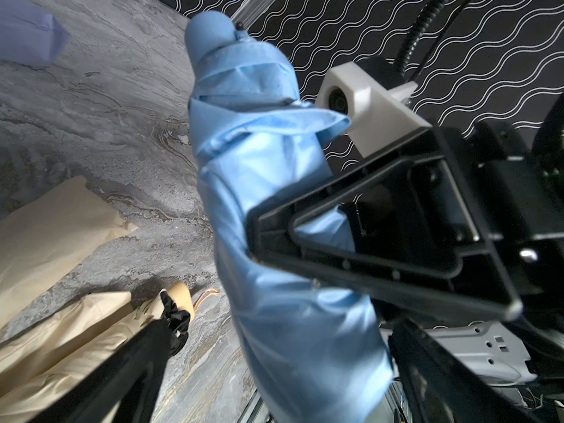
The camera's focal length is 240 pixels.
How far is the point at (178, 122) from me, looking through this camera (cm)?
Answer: 42.4
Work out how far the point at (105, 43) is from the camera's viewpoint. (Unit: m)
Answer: 0.353
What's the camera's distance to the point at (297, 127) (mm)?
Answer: 84
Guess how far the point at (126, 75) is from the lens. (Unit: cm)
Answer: 36.5
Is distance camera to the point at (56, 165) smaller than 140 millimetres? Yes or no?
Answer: No.
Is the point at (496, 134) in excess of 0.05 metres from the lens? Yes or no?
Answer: Yes.
